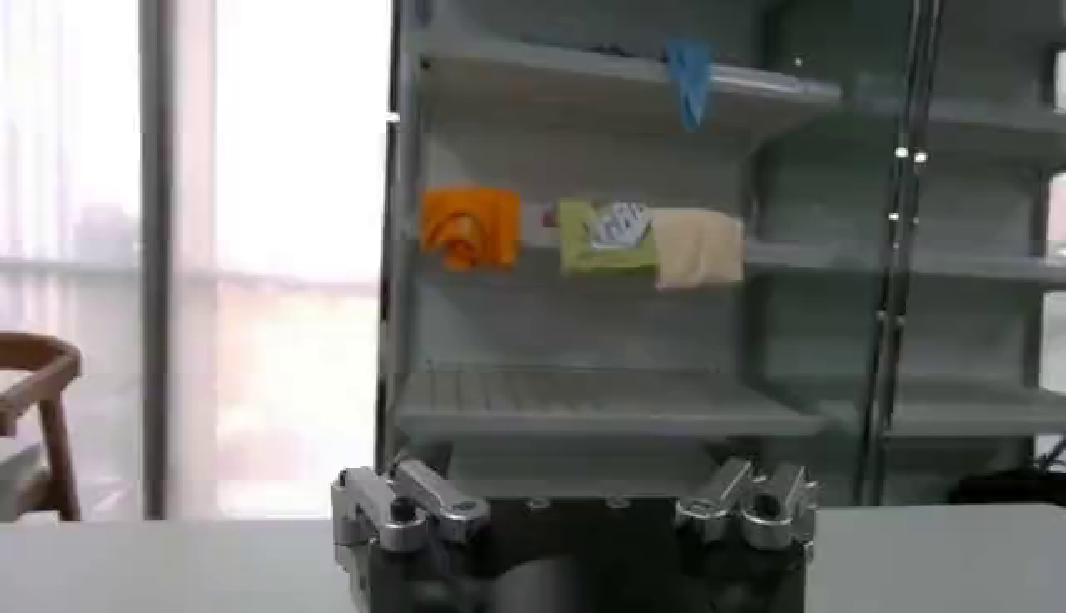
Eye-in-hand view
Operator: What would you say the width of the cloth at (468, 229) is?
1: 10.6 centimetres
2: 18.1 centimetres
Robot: 2
